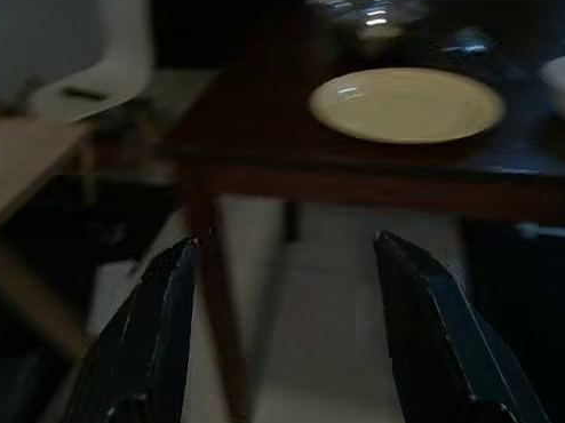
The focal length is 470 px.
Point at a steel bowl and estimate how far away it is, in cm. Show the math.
Position in the image: (372, 24)
Edges: (334, 31), (421, 20)
Size in the image = √((421 − 334)² + (31 − 20)²) = 88 px
Real size ≈ 12.8 cm
Depth = focal length × real size ÷ size in the image = 470 × 12.8 ÷ 88 = 68.4 cm
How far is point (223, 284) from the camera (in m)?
0.66
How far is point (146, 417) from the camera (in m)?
0.07
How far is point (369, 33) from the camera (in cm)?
65.8
